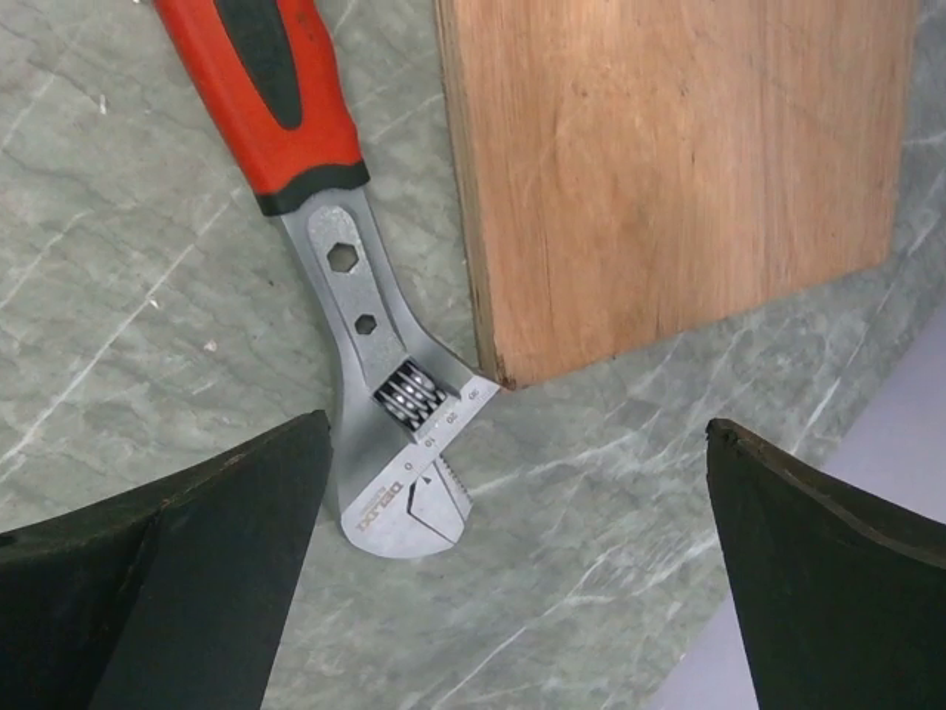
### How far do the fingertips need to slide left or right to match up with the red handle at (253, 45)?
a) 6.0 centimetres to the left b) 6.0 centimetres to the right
a)

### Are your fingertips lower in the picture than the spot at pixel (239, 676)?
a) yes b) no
b)

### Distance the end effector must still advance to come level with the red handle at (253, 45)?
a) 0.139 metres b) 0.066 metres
b)

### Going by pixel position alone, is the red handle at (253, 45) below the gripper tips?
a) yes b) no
b)

